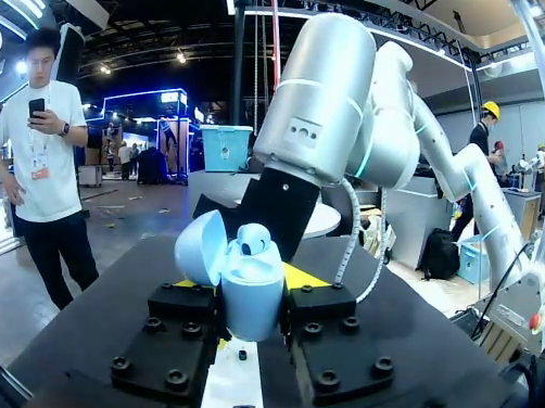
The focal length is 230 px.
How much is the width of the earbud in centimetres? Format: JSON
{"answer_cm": 1.5}
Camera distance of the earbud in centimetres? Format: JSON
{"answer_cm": 9.7}
